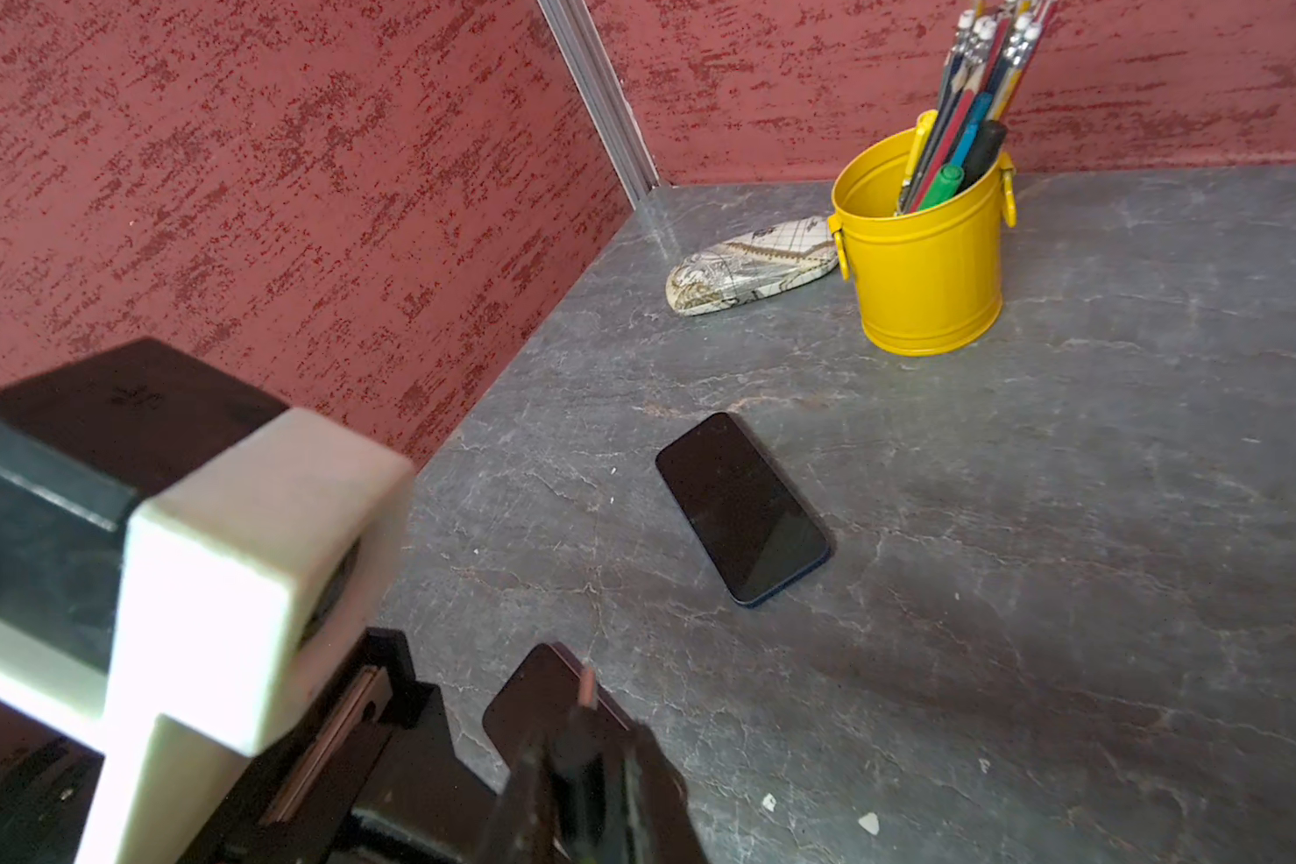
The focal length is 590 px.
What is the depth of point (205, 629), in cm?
6.5
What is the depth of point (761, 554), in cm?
39.0
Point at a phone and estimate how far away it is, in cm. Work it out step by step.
Pixel: (761, 535)
Endpoints: (696, 533), (782, 479)
Size in pixels = sqrt((782 - 696)^2 + (533 - 479)^2) = 102 px
True size ≈ 7.0 cm
Distance from the camera = focal length * true size / size in pixels = 590 * 7.0 / 102 = 40.5 cm
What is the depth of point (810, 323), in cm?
50.2
